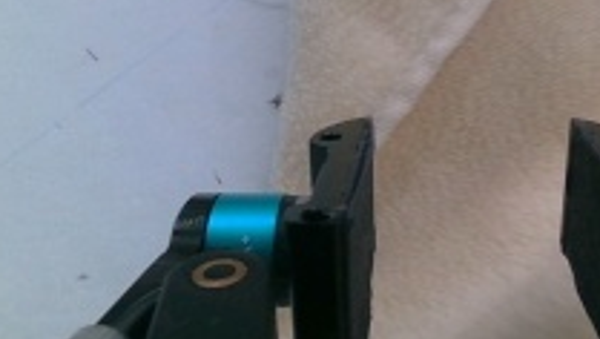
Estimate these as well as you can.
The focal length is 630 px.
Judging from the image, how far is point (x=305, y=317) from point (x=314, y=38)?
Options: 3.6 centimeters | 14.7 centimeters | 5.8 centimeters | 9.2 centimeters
9.2 centimeters

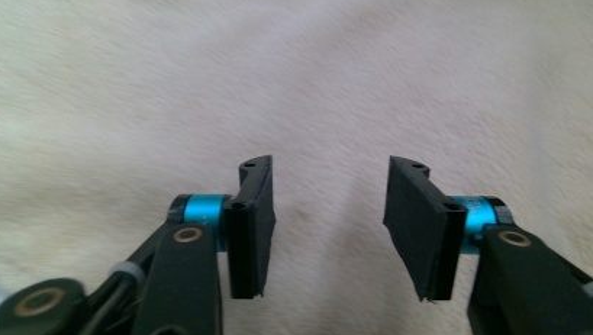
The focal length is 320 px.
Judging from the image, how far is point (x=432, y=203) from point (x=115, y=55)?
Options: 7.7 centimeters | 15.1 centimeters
15.1 centimeters

